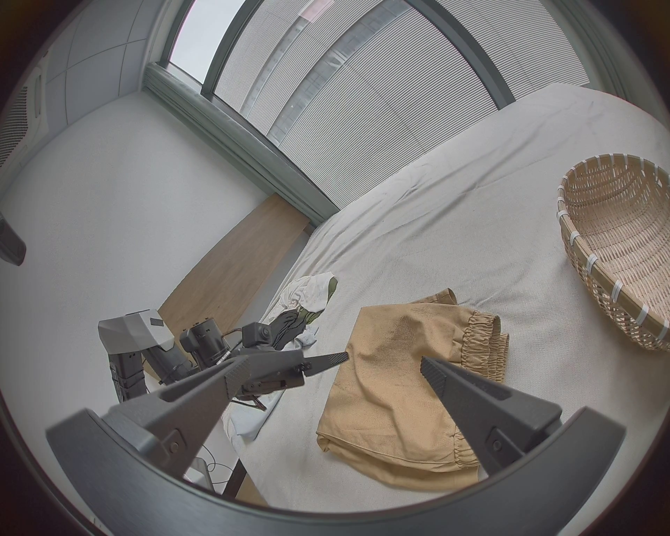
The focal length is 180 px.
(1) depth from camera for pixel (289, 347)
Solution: 494 millimeters.
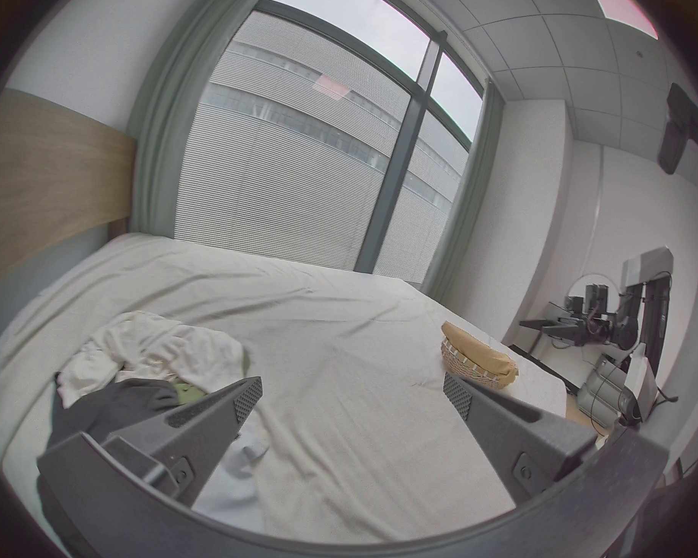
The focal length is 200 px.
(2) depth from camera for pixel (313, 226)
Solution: 1310 millimeters.
